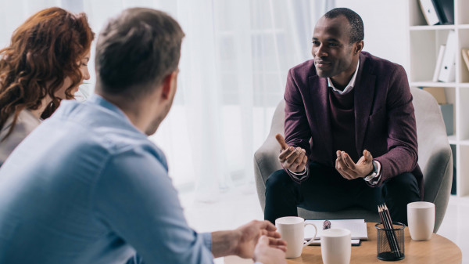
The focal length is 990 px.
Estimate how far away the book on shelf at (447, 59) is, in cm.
488.9
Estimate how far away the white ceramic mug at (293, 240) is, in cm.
293.6
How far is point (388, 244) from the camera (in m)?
2.891
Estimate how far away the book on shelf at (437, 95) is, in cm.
518.5
